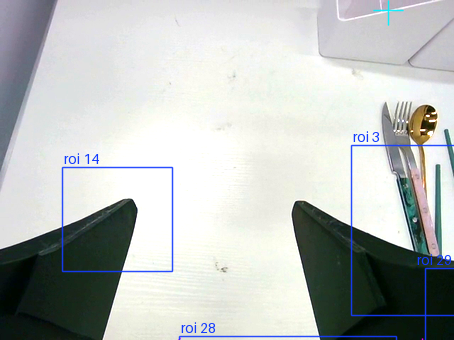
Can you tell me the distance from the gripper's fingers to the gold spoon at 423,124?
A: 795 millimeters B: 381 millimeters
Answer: B
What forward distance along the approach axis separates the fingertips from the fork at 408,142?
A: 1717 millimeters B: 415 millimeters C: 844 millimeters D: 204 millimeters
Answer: D
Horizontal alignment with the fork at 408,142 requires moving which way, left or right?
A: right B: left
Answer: A
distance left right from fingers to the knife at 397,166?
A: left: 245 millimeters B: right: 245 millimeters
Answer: B
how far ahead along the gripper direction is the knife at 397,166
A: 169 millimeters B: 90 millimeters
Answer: A
